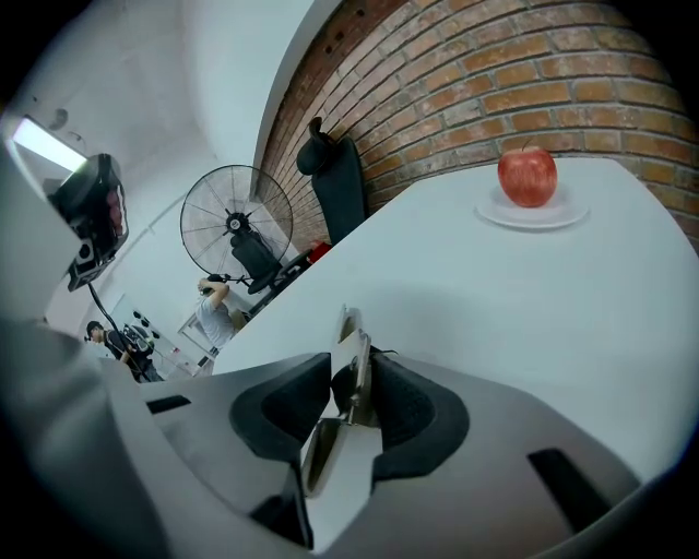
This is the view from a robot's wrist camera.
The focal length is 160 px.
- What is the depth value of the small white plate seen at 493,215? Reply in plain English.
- Measured from the camera, the small white plate seen at 493,215 is 17.0 cm away.
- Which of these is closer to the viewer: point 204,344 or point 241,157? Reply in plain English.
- Weighing point 204,344 against point 241,157 for camera distance, the nearer is point 241,157.
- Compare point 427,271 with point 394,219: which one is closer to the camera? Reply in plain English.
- In the comparison between point 427,271 and point 394,219, the closer to the camera is point 427,271.
